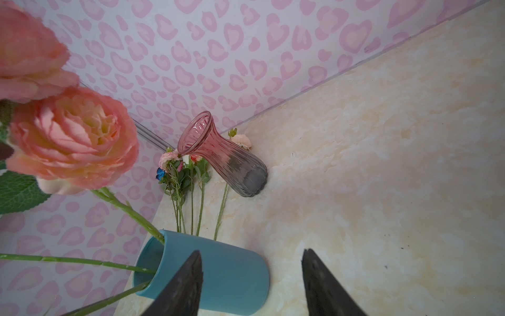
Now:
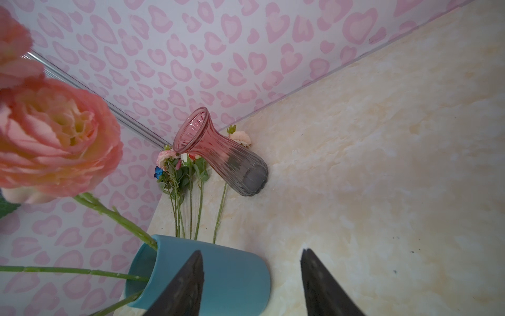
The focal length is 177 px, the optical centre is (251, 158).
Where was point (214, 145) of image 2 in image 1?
[216, 148]
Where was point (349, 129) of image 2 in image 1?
[344, 133]
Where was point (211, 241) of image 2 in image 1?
[212, 239]
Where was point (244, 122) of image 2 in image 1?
[245, 126]
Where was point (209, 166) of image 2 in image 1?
[211, 168]
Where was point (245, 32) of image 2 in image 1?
[246, 40]
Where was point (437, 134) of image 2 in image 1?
[426, 138]
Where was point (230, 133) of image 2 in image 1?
[231, 136]
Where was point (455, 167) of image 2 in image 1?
[441, 170]
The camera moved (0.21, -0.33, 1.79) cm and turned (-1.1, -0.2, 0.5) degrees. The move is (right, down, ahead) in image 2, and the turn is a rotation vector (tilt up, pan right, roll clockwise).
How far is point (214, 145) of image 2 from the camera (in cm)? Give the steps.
Match in image 1: (216, 148)
Lens distortion: small
With the camera's turn undone = (216, 148) rotated by (1.1, 0.2, -0.5) degrees = (216, 145)
Disparity in x = 216 - 214 = 2 px, too small to triangulate
Depth by eye ~ 35.0 cm
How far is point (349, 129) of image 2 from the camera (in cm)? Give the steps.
Match in image 1: (344, 133)
Lens distortion: small
With the camera's turn undone = (344, 133) rotated by (1.1, 0.2, -0.5) degrees = (345, 129)
Disparity in x = 345 - 349 = -4 px, too small to triangulate
Depth by eye ~ 37.5 cm
